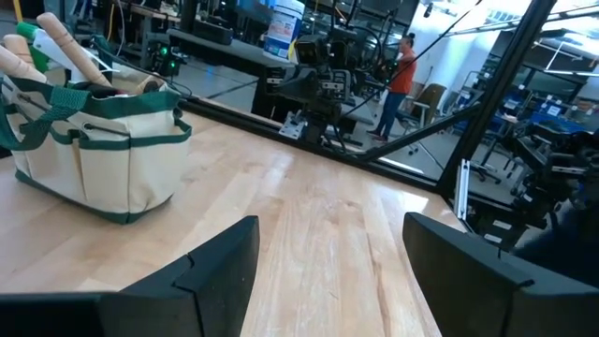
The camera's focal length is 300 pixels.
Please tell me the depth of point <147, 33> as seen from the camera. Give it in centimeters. Roughly 442.7cm.
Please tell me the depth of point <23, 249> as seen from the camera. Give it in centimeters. Roughly 26.7cm.
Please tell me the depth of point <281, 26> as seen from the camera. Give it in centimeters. Roughly 111.8cm.
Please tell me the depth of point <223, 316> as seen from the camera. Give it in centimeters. Roughly 7.2cm.
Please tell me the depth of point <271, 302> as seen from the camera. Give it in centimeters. Roughly 29.8cm.
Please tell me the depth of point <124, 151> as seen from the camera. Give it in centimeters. Roughly 28.8cm.
